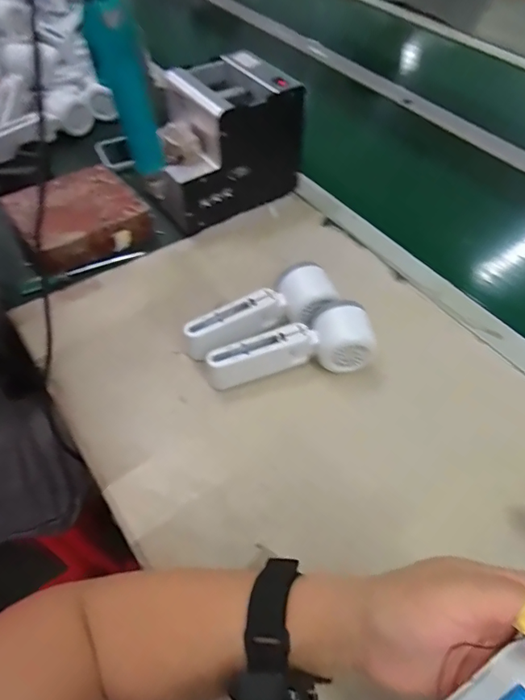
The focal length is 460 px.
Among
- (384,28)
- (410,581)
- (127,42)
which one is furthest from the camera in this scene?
(384,28)

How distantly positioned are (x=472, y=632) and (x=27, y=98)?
2.743 feet

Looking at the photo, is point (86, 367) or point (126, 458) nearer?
point (126, 458)

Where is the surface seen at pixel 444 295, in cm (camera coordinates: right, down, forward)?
(21.4, -6.4, 54.1)

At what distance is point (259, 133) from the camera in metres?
0.55

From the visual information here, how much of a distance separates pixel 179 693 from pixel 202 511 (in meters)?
0.13

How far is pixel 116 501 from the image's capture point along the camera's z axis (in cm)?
38.7

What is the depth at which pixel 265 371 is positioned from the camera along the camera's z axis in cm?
46.4

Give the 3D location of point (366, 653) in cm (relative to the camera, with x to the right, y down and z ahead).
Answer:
(5.5, 16.2, 24.4)

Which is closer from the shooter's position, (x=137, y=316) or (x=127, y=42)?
(x=127, y=42)

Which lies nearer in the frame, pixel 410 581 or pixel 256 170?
pixel 410 581

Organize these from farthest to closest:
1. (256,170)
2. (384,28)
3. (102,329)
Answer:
1. (384,28)
2. (256,170)
3. (102,329)

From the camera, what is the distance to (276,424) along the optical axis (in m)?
0.43

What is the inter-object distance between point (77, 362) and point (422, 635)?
1.238ft

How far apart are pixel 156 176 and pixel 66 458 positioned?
1.154 feet

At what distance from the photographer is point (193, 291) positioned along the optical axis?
55.2 cm

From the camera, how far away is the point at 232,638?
10.73 inches

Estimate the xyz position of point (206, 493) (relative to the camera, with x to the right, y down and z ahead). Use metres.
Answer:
(-0.048, 0.123, 0.393)

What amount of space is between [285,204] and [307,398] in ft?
1.02

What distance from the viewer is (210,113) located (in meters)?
0.51

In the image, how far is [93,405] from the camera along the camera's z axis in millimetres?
438

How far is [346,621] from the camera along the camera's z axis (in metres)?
0.25

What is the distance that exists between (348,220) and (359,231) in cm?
2.5
